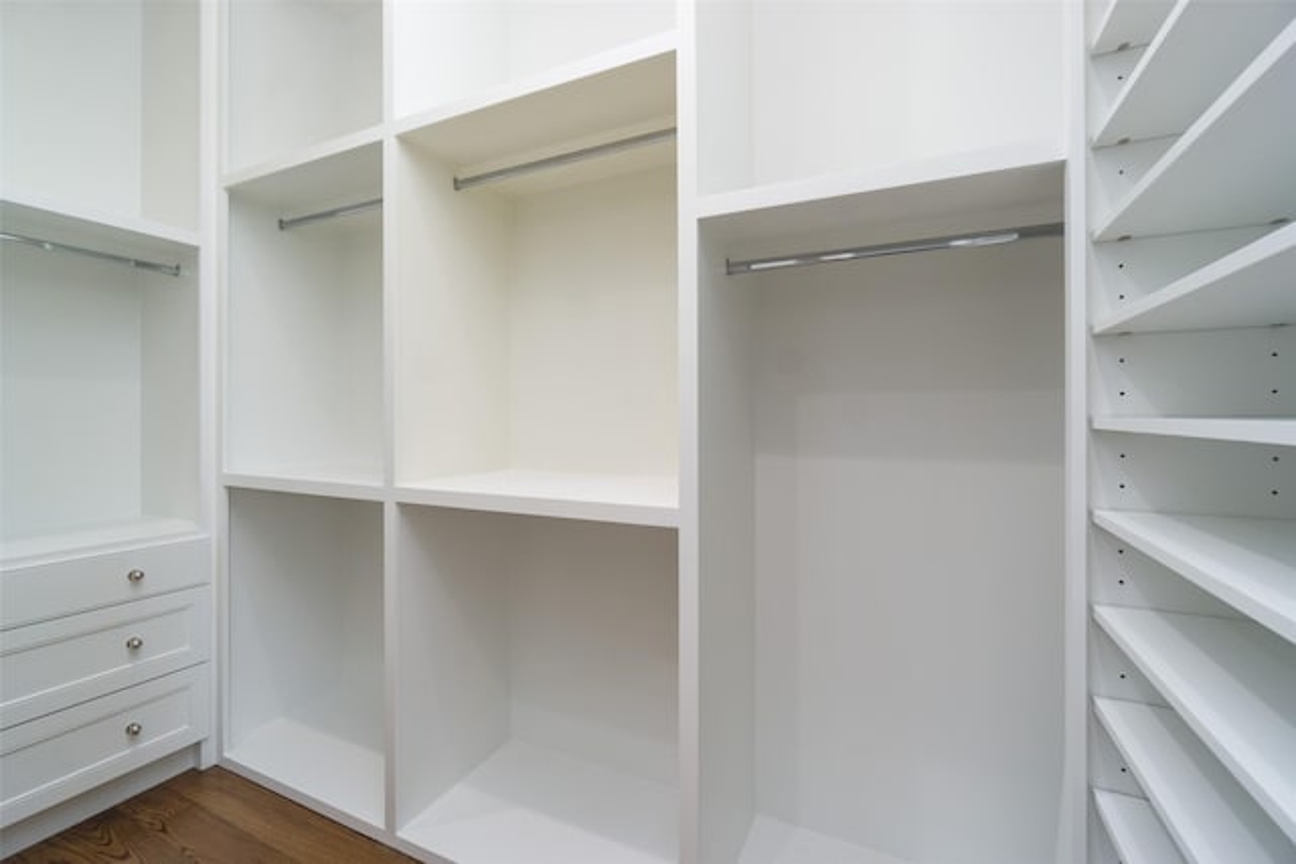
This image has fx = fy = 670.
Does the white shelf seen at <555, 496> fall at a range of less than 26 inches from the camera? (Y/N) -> N
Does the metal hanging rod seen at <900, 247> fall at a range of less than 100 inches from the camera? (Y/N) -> Y
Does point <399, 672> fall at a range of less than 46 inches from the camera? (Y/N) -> N
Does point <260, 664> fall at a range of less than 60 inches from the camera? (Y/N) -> N
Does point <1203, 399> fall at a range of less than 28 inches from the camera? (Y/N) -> N
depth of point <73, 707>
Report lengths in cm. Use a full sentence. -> The camera is separated from point <73, 707> by 186.7 centimetres.
